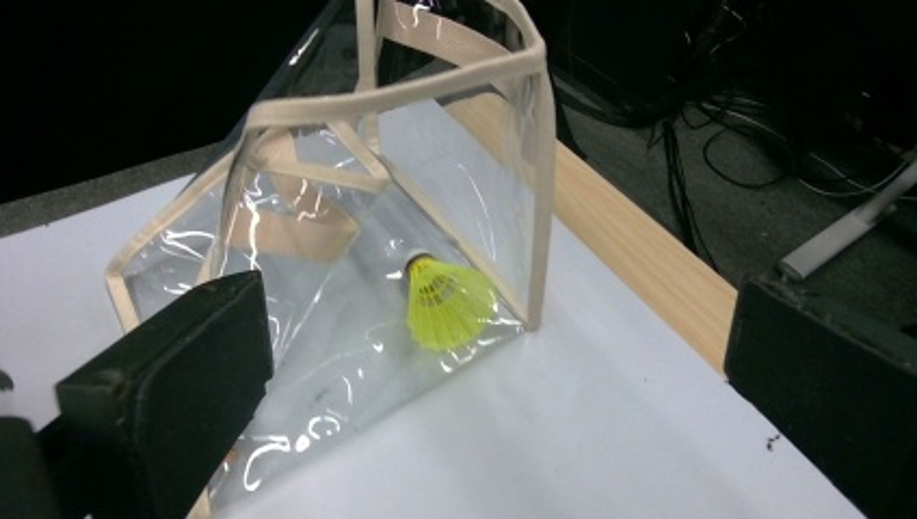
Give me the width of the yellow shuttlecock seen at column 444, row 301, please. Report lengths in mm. 68 millimetres
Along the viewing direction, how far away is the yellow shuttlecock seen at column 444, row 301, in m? 0.339 metres
